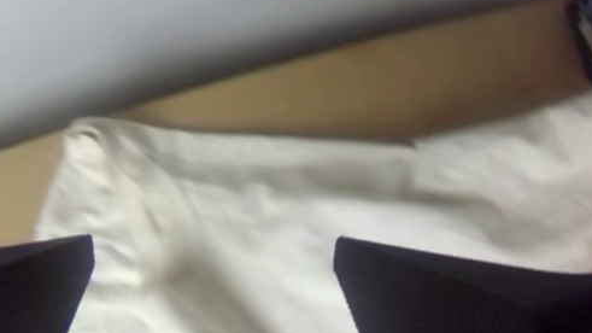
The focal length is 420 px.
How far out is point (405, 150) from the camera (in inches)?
13.73

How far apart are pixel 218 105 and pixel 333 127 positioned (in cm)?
11.3

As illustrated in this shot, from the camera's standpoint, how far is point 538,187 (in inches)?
12.84

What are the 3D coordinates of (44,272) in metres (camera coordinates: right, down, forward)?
(-0.052, 0.023, 0.074)

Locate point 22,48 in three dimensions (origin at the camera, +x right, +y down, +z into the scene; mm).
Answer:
(-302, -132, 379)

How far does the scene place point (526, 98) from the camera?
45.9cm

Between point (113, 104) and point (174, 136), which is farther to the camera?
point (113, 104)

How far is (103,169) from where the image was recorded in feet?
1.097

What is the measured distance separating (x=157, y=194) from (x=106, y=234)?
0.055 metres

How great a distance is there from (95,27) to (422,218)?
388 millimetres

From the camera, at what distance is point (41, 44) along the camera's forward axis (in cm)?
38.6

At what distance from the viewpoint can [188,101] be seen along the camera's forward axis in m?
0.396

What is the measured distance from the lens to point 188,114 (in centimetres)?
38.8

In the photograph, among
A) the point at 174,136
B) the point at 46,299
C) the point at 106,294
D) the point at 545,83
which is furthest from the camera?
the point at 545,83

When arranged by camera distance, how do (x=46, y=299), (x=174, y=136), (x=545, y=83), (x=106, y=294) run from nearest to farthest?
(x=46, y=299)
(x=106, y=294)
(x=174, y=136)
(x=545, y=83)

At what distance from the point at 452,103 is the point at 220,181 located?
26.8cm

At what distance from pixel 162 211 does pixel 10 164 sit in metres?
0.169

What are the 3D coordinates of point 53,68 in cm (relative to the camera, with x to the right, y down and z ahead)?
(-28.3, -11.6, 42.1)

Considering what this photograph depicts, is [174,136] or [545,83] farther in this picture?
[545,83]

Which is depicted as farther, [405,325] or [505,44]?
[505,44]

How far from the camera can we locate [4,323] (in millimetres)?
58

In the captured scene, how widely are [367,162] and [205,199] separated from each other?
0.457 ft

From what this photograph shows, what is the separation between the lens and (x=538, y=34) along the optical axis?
21.27 inches
